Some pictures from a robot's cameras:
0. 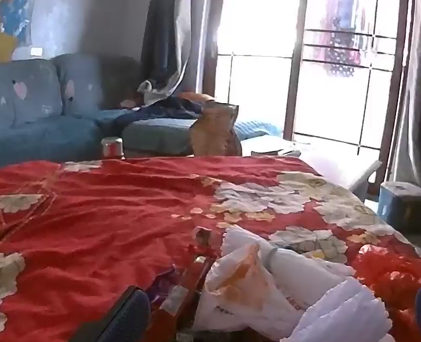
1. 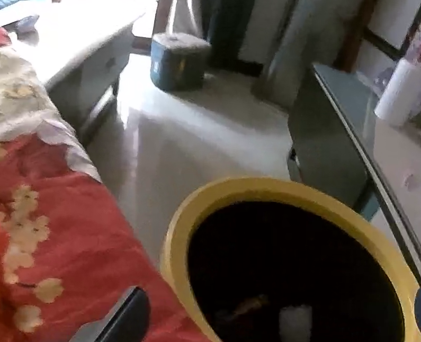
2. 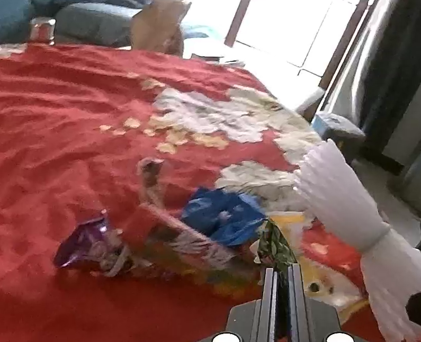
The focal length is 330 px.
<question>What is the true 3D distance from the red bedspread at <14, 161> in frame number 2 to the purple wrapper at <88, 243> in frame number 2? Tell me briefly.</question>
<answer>Roughly 14 cm in a straight line.</answer>
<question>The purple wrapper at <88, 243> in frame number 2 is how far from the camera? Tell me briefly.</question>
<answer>Close to 20 cm.</answer>
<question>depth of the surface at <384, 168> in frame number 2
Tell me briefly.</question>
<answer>I'd say 199 cm.</answer>
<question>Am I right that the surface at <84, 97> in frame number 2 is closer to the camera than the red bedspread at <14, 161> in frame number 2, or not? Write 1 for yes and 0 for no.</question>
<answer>0</answer>
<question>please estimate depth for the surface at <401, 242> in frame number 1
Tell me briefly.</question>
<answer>The surface at <401, 242> in frame number 1 sits about 51 cm away.</answer>
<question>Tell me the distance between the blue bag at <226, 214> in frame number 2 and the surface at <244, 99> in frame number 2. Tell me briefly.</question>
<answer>Estimated: 34 cm.</answer>
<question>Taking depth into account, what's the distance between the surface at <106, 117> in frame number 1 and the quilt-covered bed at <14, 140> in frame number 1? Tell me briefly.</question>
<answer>They're about 120 cm apart.</answer>
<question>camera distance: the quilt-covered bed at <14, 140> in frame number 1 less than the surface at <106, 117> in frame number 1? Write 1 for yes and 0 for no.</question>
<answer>1</answer>
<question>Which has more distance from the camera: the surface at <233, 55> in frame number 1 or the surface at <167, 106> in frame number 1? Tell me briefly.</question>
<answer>It would be the surface at <233, 55> in frame number 1.</answer>
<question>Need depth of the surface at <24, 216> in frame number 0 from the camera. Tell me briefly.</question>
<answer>46 cm.</answer>
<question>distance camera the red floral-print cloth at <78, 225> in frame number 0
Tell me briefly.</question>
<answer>Around 44 cm.</answer>
